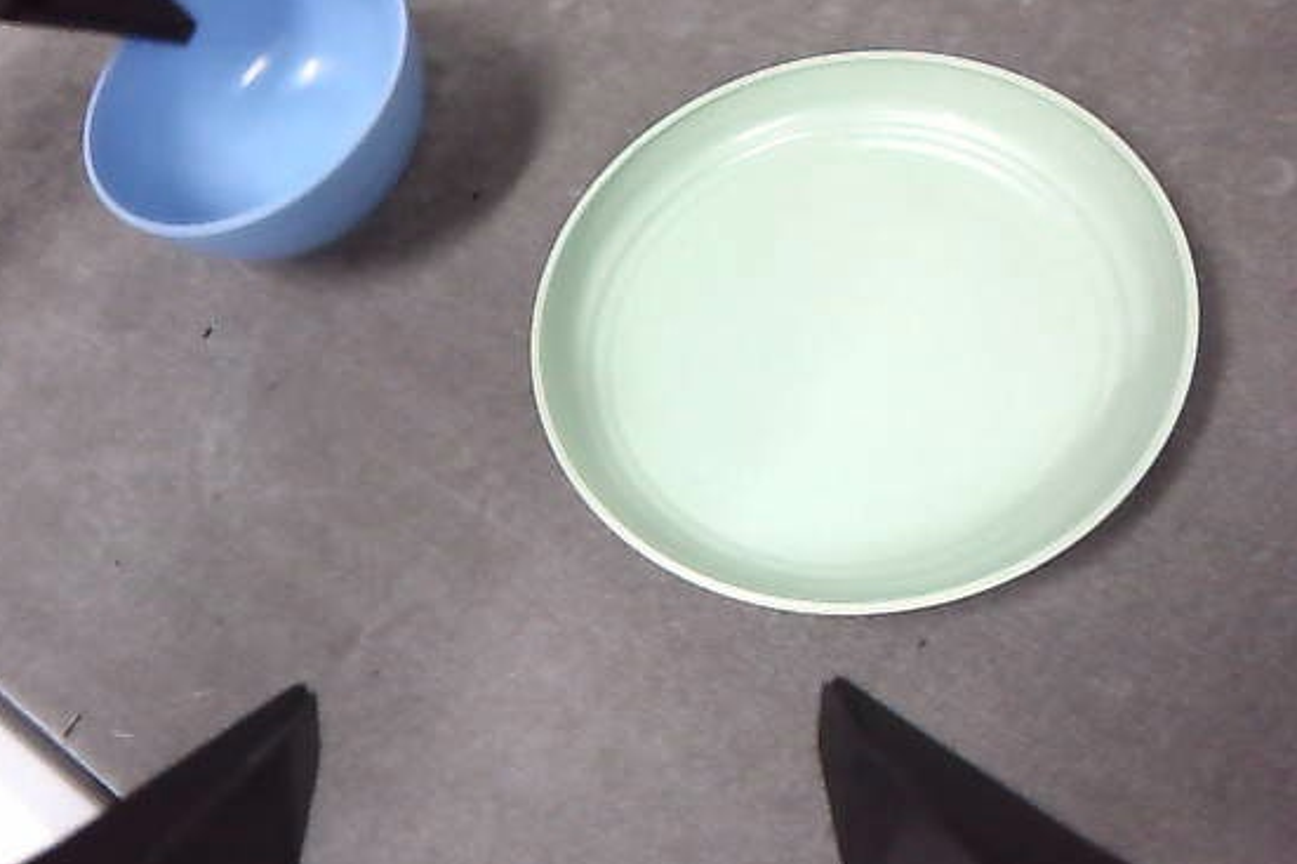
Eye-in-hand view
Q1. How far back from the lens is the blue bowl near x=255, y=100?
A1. 46.1 cm

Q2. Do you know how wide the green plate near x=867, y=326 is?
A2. 19.9 cm

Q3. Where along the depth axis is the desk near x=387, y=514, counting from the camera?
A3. 37.6 cm

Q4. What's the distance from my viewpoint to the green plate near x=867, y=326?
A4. 35.0 cm

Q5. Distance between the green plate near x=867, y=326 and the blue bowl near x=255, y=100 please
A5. 28.2 cm

